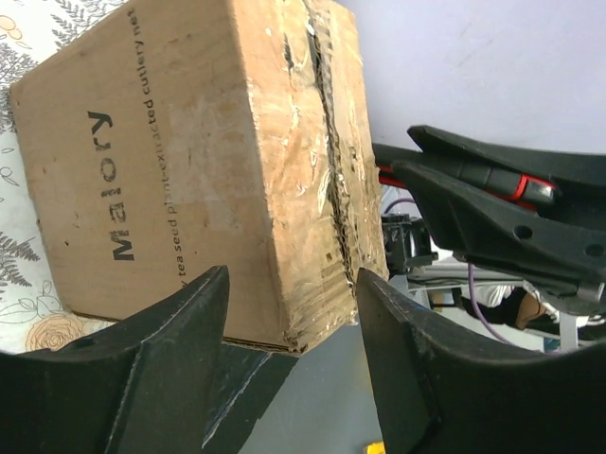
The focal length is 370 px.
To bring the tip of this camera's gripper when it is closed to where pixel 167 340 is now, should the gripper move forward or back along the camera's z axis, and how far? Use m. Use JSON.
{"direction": "back", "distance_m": 0.071}

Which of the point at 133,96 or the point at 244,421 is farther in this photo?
the point at 244,421

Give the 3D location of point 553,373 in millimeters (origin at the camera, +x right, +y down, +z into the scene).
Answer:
(28, 16, 40)

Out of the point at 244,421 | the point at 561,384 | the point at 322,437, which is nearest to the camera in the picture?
the point at 561,384

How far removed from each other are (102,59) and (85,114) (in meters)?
0.04

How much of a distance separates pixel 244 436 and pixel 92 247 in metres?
0.31

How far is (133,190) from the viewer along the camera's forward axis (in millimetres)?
190

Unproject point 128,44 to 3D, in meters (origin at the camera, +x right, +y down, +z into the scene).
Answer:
(-0.076, -0.085, 0.168)

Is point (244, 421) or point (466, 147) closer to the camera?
point (466, 147)

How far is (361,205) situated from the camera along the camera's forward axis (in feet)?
0.68

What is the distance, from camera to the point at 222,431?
39.7 cm

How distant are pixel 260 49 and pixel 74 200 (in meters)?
0.16

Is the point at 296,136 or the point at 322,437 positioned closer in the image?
the point at 296,136

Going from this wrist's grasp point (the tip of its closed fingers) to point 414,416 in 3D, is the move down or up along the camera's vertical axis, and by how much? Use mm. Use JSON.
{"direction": "down", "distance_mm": 20}

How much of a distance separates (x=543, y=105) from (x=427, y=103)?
7.50 inches

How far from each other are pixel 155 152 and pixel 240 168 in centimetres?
5.3

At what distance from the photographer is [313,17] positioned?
17.5cm

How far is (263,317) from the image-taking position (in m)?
0.16

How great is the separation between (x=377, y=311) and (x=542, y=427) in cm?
6.7

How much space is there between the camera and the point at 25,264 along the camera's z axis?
259mm

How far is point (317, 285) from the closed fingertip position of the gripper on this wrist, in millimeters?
24

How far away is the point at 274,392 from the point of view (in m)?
0.47

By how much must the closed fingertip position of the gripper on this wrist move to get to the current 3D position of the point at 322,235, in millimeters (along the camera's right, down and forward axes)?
(14, -16, 26)

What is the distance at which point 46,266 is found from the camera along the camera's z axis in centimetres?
27.0

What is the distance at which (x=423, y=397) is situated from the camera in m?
0.07

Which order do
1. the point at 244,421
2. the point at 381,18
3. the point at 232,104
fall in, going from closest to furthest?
the point at 232,104 < the point at 244,421 < the point at 381,18

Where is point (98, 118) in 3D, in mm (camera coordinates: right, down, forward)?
(-104, -59, 194)
